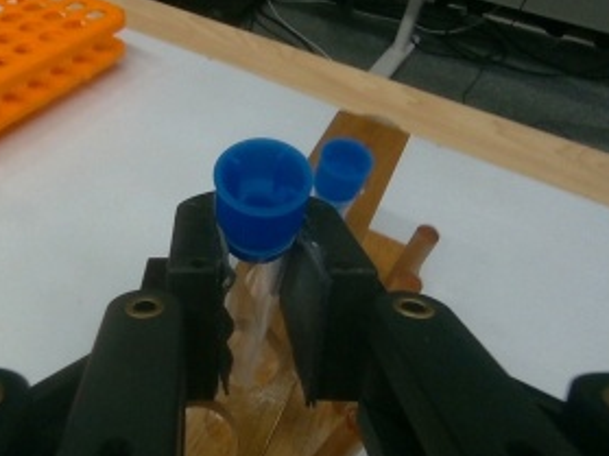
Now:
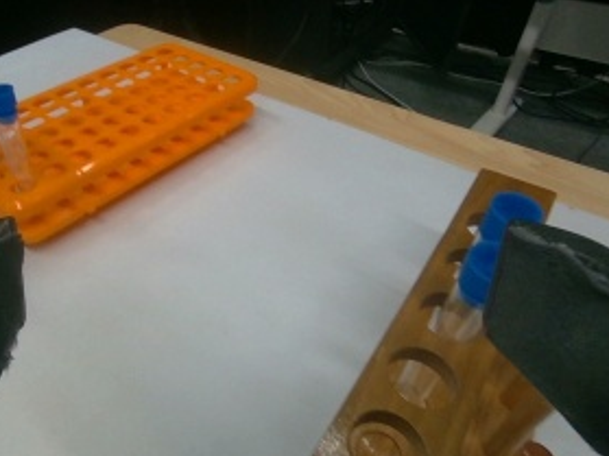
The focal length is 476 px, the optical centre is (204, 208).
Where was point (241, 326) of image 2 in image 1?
[98, 292]
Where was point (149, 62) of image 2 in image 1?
out of view
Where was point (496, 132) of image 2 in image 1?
[395, 69]
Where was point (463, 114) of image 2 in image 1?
[368, 52]
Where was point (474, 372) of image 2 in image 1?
hidden
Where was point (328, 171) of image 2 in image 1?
[204, 115]
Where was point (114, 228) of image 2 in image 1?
out of view
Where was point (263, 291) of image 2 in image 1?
[124, 251]
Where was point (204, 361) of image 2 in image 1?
[54, 335]
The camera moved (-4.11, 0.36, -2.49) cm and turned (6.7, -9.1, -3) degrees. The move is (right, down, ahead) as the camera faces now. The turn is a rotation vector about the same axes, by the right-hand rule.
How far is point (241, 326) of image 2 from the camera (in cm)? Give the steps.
Match in image 1: (98, 292)
Lens distortion: small
With the camera's turn undone = (98, 292) rotated by (-6.7, 9.1, 3) degrees = (168, 344)
Parallax in x = 168 - 241 = -73 px
Pixels from centre = 168 - 204 = -36 px
Depth = (focal length × move right - pixels from centre × move ahead) / parallax = (476 × (-4.11) - (-36) × (-2.49)) / (-73) = (-1956.36 - 89.64) / (-73) = -2046 / (-73) = 28.0 cm
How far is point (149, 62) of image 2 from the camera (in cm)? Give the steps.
Match in image 1: out of view, so can't triangulate
Estimated depth ≈ 46.1 cm
